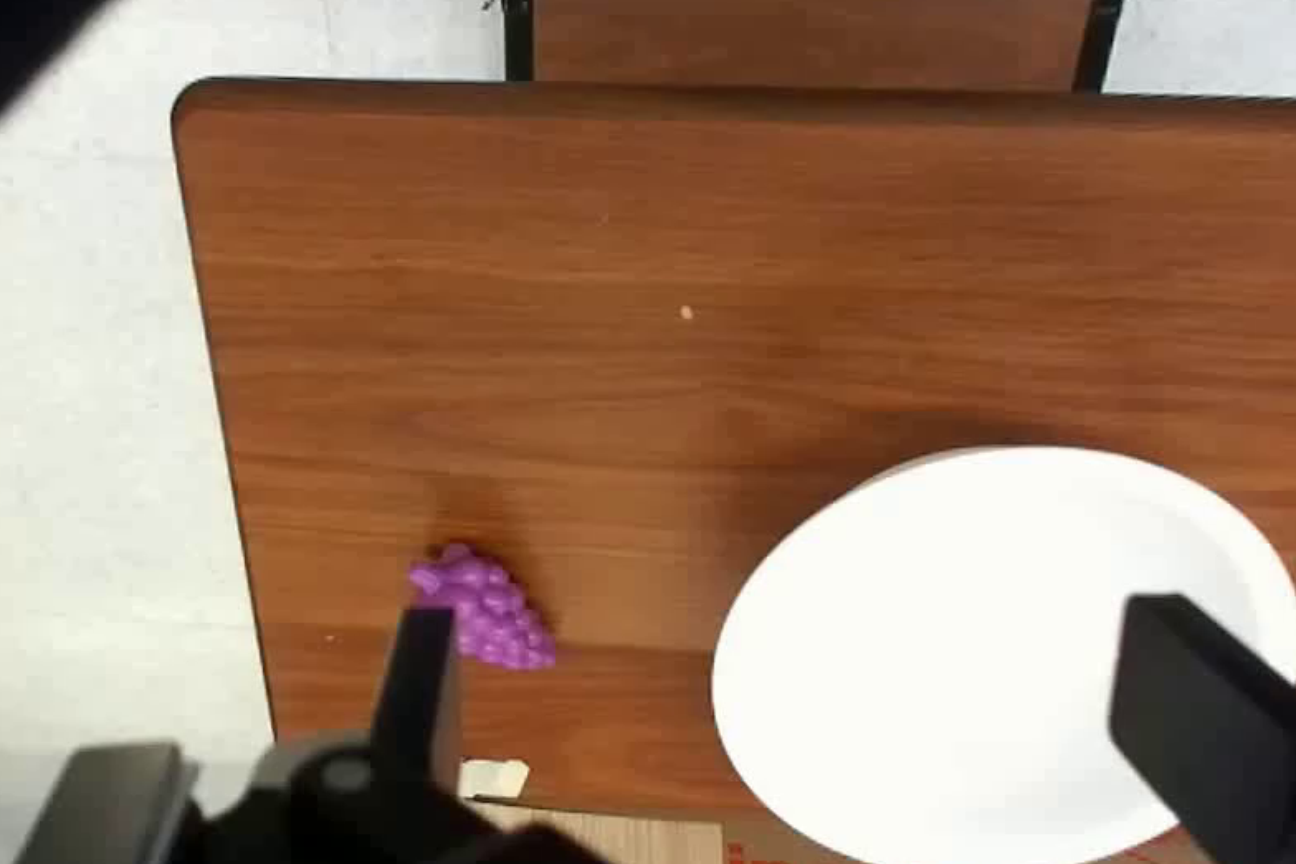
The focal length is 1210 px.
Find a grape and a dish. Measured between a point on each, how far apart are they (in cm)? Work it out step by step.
Grape: at (498, 610), depth ~ 50.4 cm
Dish: at (962, 686), depth ~ 53.5 cm
Gap in the image plane ~ 20.6 cm
Depth gap = 53.5 - 50.4 = 3.1 cm
Straight-line distance = sqrt(gap in the image plane**2 + depth gap**2) = sqrt(20.6**2 + 3.1**2) = 20.8 cm
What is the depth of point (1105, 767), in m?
0.519
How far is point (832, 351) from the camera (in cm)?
46.2
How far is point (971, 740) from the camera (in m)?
0.537
